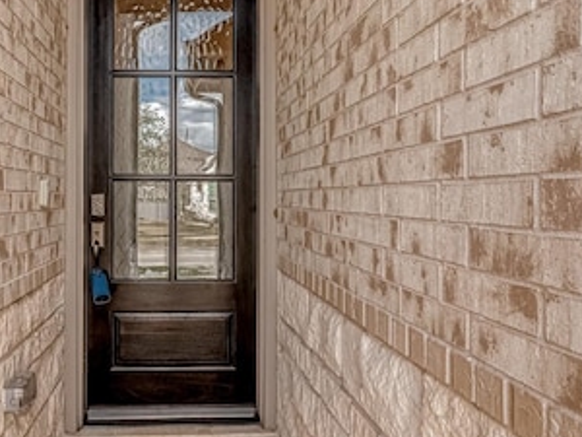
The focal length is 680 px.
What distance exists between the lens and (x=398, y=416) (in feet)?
4.94

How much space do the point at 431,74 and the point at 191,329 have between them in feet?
7.66

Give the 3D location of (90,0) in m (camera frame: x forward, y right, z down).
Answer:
(3.17, -0.98, -1.06)

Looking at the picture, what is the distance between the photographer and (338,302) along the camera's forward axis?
1999 mm

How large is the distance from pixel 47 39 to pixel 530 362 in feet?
7.26

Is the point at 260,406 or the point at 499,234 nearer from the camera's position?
the point at 499,234

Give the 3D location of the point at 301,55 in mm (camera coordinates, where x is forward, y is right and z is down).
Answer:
(2550, 33, -611)

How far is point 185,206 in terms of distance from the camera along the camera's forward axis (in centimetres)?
334

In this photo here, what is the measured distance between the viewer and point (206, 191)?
3359 mm

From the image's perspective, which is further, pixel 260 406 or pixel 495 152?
pixel 260 406

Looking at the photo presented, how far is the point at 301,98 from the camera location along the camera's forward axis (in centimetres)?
255

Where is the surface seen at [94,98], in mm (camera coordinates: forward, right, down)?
(3197, -962, -588)

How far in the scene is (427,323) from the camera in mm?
1341

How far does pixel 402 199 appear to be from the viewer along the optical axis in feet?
4.86

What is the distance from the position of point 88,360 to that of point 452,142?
253cm

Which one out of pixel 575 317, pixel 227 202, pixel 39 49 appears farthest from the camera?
pixel 227 202

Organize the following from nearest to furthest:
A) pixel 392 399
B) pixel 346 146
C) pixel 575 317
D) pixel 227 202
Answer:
pixel 575 317 → pixel 392 399 → pixel 346 146 → pixel 227 202

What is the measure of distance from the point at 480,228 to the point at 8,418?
1561 mm

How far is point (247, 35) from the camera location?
334 cm

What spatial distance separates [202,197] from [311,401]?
1314 millimetres

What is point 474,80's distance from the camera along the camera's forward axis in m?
1.15

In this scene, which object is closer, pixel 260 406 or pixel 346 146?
pixel 346 146

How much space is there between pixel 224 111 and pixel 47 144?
1.03m
